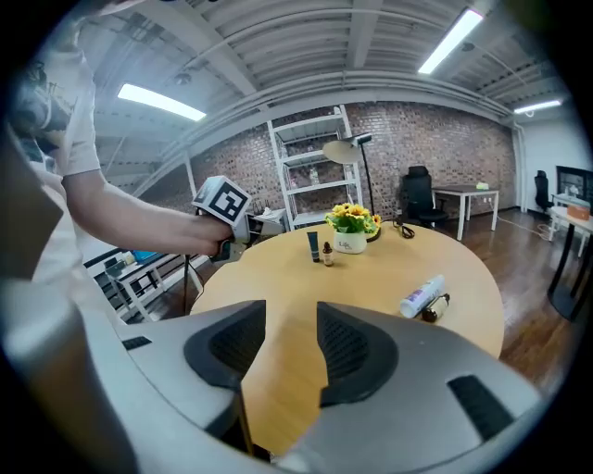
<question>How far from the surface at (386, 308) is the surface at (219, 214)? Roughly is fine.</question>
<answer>15 in.</answer>
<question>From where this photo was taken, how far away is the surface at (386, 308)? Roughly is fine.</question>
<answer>9 in.</answer>
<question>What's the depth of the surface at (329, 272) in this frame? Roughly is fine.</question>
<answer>16 in.</answer>
